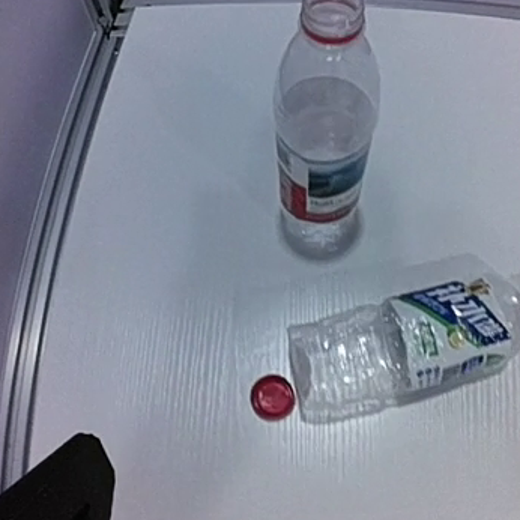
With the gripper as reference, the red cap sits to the left.
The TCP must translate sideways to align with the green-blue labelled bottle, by 68 millimetres to the right.
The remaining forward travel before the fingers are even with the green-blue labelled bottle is 179 millimetres.
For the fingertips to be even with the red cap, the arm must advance 191 millimetres.
